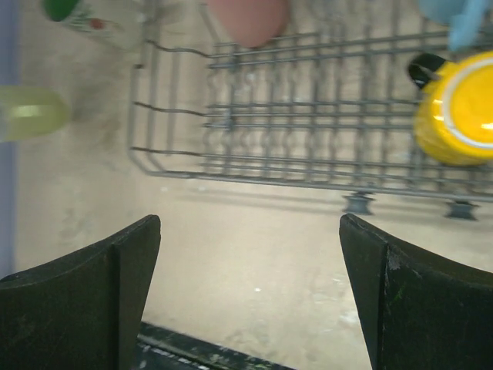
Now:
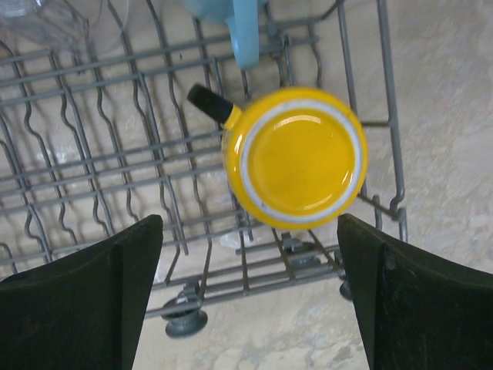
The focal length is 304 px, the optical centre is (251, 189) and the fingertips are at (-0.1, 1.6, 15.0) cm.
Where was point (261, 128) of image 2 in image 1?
[470, 73]
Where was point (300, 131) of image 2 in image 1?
out of view
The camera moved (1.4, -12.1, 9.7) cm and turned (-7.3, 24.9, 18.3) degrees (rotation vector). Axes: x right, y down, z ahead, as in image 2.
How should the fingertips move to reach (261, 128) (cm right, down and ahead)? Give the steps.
In image 1: (470, 73)
Lens distortion: small
Corrected for the turn = (470, 73) rotated by (7.3, -24.9, -18.3) degrees = (273, 11)
Shift in y = 11 - 128 = -117 px
Pixels from centre = 11 - 189 = -178 px
Depth = (focal length · move down - pixels from centre · move ahead) / shift = (304 · (-12.1) - (-178) · 9.7) / (-117) = (-3678.4 - (-1726.6)) / (-117) = -1951.8 / (-117) = 16.7 cm
Right of the camera = (x - centre x) · depth / focal length = (261 - 251) · 16.7 / 304 = 0.5 cm
Down from the camera = (y - centre y) · depth / focal length = (128 - 189) · 16.7 / 304 = -3.4 cm
From the fingertips = (right, down, depth) - fingertips = (0.5, -3.4, 16.7) - (-0.1, 1.6, 15.0) = (0.6, -5.0, 1.7) cm
Between the fingers? no
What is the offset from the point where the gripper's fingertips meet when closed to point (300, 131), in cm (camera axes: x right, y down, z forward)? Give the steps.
In image 1: out of view, so can't triangulate
Estimated depth ≈ 16.5 cm
Right of the camera = (x - centre x) · depth / focal length = (300 - 251) · 16.5 / 304 = 2.7 cm
Down from the camera = (y - centre y) · depth / focal length = (131 - 189) · 16.5 / 304 = -3.1 cm
From the fingertips = (right, down, depth) - fingertips = (2.7, -3.1, 16.5) - (-0.1, 1.6, 15.0) = (2.8, -4.7, 1.5) cm
Between the fingers? no
